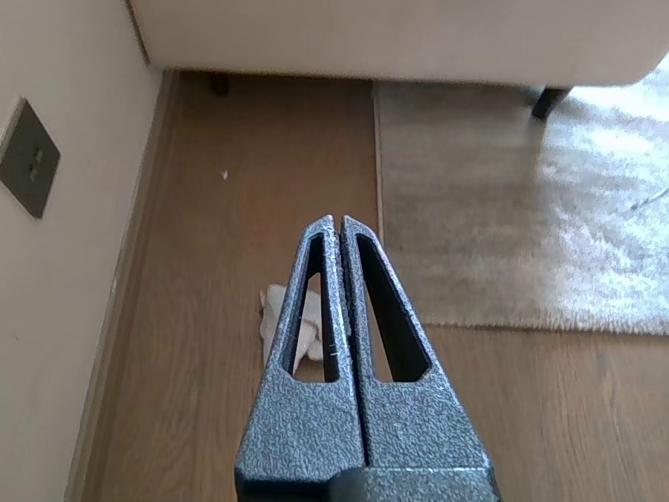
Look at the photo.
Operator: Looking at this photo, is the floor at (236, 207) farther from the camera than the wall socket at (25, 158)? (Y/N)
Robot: Y.
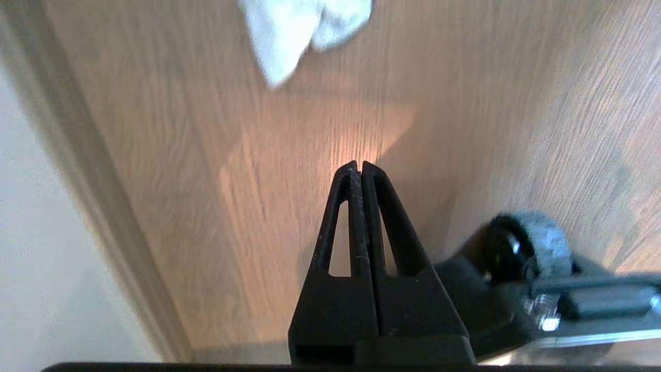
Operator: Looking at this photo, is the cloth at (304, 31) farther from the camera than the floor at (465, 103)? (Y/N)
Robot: N.
